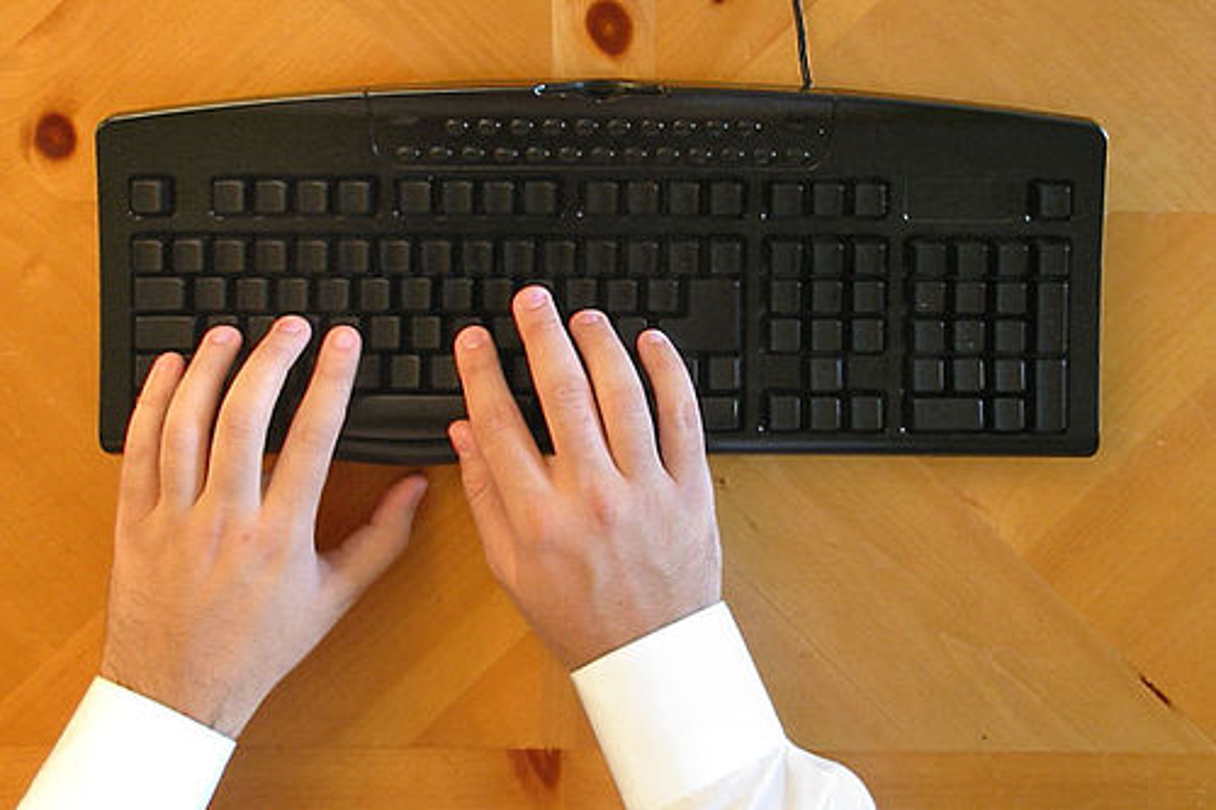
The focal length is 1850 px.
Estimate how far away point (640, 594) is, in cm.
86.4
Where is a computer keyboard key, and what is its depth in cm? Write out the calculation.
Location: (402, 417)
Edge pixels: (346, 419), (465, 412)
Apparent span = sqrt((465 - 346)^2 + (419 - 412)^2) = 119 px
True span ≈ 5.6 cm
Distance = focal length * true span / apparent span = 1850 * 5.6 / 119 = 87.1 cm
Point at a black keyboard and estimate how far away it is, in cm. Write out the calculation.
Location: (645, 237)
Edge pixels: (105, 222), (1098, 280)
Apparent span = sqrt((1098 - 105)^2 + (280 - 222)^2) = 995 px
True span ≈ 46.8 cm
Distance = focal length * true span / apparent span = 1850 * 46.8 / 995 = 87.0 cm
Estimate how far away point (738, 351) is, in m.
0.873
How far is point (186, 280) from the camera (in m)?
0.870
